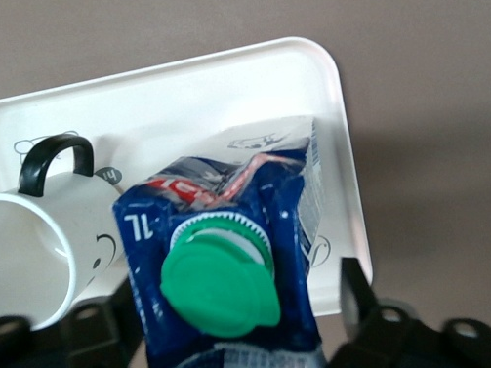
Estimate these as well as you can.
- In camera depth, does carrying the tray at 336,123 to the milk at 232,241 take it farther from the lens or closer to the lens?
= closer
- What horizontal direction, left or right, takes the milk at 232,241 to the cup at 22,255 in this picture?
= left
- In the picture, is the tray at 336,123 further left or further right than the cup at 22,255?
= right
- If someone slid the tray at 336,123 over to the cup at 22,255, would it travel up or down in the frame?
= down
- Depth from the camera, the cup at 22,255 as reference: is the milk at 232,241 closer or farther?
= closer
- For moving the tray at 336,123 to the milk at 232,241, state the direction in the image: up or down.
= down
